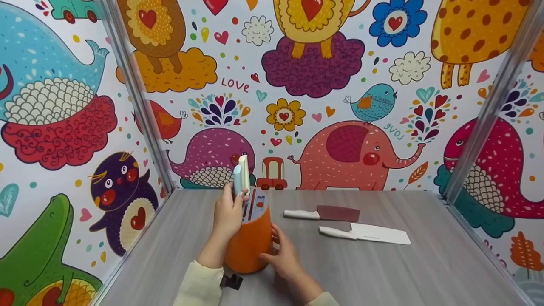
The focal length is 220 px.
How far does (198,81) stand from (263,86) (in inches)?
9.06

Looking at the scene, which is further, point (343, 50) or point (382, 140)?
point (382, 140)

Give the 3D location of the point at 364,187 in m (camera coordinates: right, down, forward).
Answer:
(0.392, 0.164, 0.946)

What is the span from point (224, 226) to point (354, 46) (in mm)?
632

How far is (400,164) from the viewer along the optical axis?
874 millimetres

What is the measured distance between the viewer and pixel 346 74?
72.6cm

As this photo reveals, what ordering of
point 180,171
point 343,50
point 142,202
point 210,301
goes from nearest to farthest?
point 210,301, point 343,50, point 142,202, point 180,171

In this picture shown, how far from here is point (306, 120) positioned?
0.818 m

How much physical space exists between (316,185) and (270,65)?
1.726ft

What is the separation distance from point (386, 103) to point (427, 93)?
0.127 metres

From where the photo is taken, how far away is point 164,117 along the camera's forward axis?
2.810ft

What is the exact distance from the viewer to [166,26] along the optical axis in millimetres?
697

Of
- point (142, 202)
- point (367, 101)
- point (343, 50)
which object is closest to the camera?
point (343, 50)

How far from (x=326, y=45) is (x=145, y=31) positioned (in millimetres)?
577

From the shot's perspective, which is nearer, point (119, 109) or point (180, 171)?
point (119, 109)

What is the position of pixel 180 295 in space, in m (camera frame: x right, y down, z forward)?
(-0.181, 0.288, 0.437)

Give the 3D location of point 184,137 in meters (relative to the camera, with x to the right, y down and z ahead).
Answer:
(-0.357, -0.048, 0.898)

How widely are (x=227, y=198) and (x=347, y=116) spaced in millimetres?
523

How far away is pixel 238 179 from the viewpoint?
0.551 metres

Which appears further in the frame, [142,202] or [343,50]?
[142,202]

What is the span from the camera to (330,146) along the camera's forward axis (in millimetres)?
861

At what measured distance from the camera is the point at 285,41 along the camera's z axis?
0.692 metres

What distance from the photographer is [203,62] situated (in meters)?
0.746
